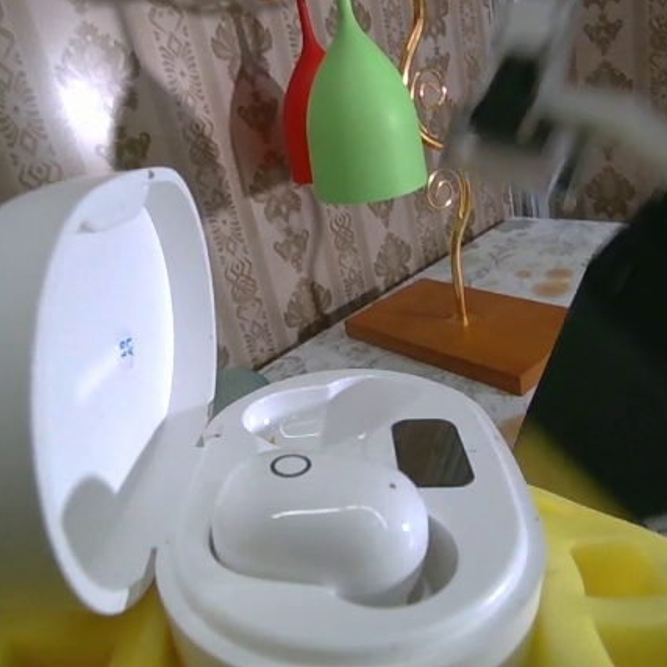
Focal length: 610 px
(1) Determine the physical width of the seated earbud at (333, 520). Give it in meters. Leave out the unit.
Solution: 0.013
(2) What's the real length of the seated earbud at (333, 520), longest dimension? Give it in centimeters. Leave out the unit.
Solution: 2.2
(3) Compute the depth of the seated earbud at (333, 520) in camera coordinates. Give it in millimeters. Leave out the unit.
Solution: 57
